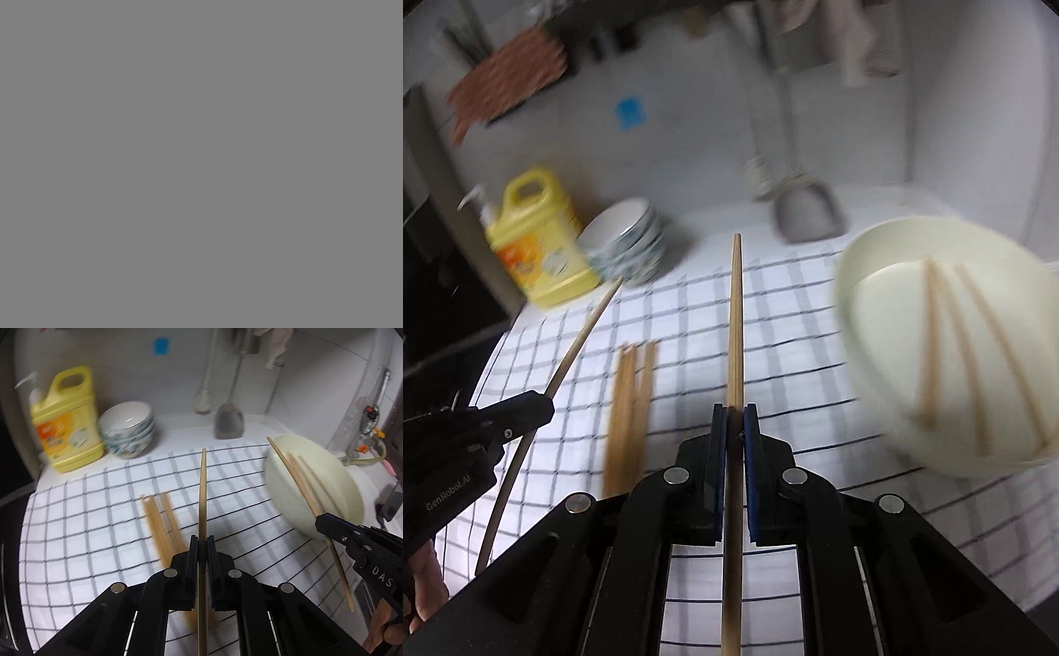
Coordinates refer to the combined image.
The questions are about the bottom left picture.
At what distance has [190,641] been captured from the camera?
15.4cm

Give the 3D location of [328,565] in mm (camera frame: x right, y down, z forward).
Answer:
(256, 145, 244)

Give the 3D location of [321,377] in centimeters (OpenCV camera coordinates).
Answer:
(34.8, -33.9, 31.3)

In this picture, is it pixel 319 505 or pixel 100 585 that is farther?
pixel 319 505

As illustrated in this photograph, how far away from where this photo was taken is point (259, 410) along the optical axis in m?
0.538

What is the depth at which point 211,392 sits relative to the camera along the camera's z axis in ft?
1.352

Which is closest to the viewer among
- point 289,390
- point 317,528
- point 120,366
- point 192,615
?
point 317,528

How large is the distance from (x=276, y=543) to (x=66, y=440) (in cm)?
44.7

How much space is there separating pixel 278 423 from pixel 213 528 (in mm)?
468

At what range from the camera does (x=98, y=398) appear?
289 millimetres

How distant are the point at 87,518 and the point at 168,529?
5.80 inches

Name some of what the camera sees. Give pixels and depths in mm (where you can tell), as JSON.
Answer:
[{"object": "checked cloth", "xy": [92, 523], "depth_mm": 240}, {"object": "cream bowl", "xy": [340, 490], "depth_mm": 365}, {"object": "yellow detergent jug", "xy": [67, 423], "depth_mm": 225}, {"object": "wooden chopstick", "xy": [203, 490]}, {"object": "metal spatula", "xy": [230, 420], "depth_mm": 411}, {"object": "brush", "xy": [203, 401], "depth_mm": 413}]

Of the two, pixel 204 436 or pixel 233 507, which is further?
pixel 204 436

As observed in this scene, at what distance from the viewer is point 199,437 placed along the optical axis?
17.44 inches

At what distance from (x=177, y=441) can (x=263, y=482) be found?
0.771ft

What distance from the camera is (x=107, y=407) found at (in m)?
0.319

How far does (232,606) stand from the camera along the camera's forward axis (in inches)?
2.58

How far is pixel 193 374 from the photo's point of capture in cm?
35.3
